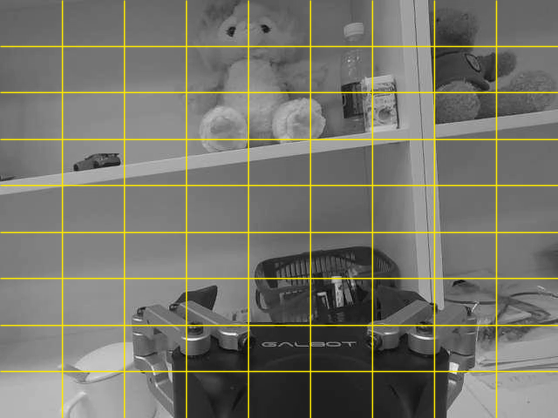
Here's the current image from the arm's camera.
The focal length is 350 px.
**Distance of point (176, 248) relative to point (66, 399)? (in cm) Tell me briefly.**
The distance is about 31.8 cm.

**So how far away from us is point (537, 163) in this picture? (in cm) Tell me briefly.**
About 73.1 cm.

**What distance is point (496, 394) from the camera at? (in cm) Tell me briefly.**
That's 43.0 cm.

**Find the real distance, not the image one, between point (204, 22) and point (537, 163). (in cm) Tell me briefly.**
About 73.6 cm.

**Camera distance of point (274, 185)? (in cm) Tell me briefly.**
About 72.2 cm from the camera.

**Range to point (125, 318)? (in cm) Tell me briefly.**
Roughly 76.3 cm from the viewpoint.

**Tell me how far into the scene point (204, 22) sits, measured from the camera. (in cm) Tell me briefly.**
The depth is 59.8 cm.

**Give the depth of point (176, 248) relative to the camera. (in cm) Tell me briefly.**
Approximately 73.9 cm.

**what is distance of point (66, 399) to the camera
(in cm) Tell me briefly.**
53.8 cm.

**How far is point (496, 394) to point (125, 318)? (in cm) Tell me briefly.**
~70.3 cm

